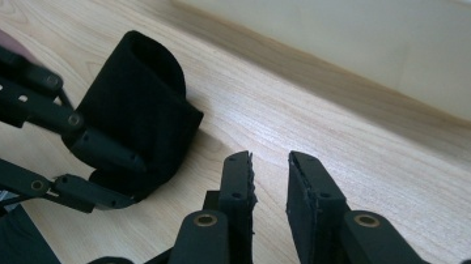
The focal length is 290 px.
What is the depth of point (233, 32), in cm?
21.7
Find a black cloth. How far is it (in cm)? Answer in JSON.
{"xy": [135, 107], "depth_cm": 17.0}
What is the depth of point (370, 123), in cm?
16.0
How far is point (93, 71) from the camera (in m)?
0.26
